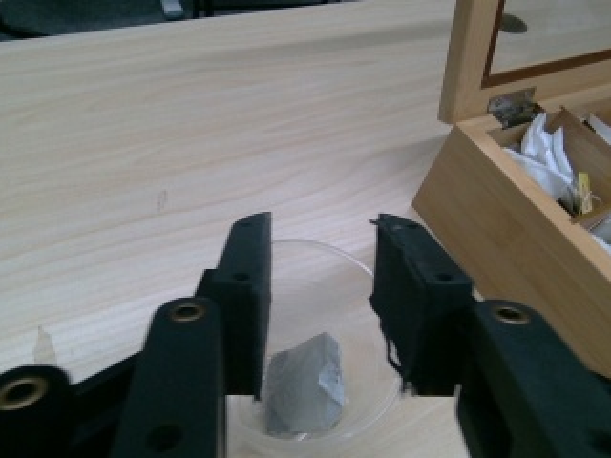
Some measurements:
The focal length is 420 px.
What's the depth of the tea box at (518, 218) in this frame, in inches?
8.7

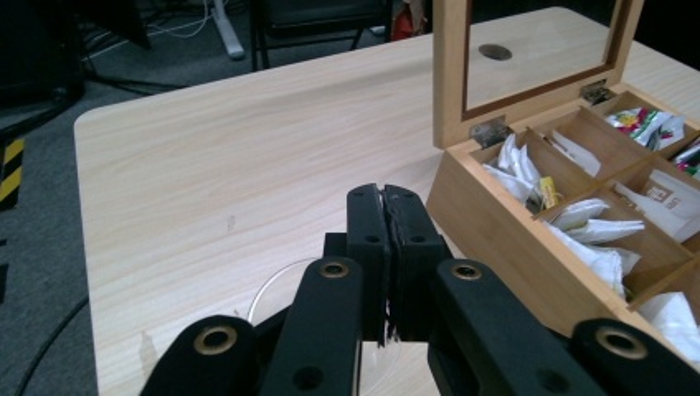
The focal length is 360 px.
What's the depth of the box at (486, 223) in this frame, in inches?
10.4

